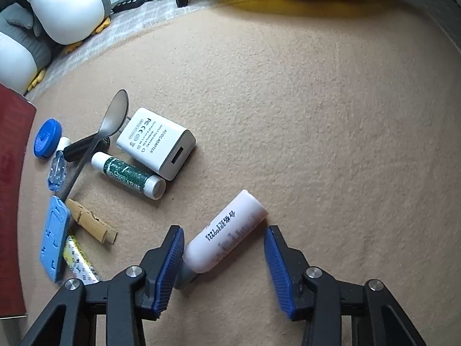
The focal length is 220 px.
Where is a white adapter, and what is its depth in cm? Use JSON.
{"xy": [159, 142], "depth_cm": 13.8}
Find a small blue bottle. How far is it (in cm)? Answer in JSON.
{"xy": [58, 171], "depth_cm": 16.1}
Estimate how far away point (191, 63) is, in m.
0.185
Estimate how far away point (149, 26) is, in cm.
22.5
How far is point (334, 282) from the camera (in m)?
0.069
